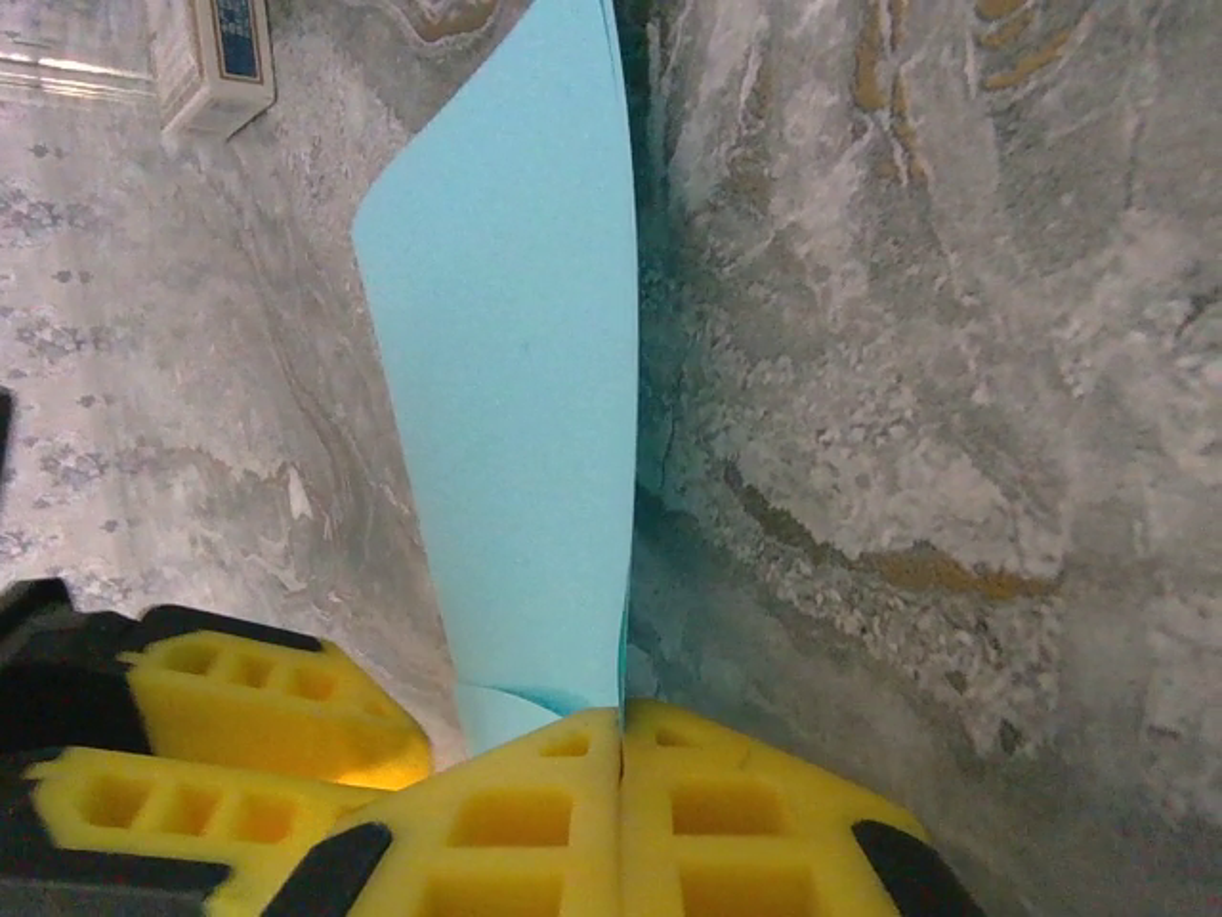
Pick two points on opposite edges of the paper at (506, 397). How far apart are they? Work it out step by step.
Real span ≈ 11.4 cm
Endpoints: (483, 64), (529, 708)
Span in pixels = √((529 - 483)² + (708 - 64)²) = 646 px
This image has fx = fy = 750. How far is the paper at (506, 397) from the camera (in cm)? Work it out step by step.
Depth = focal length × real span / span in pixels = 750 × 11.4 / 646 = 13.2 cm
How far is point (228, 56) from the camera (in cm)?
19.4
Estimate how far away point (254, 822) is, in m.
0.128
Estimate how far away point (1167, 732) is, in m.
0.062
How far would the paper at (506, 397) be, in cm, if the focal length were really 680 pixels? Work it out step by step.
Depth = focal length × real span / span in pixels = 680 × 11.4 / 646 = 12.0 cm
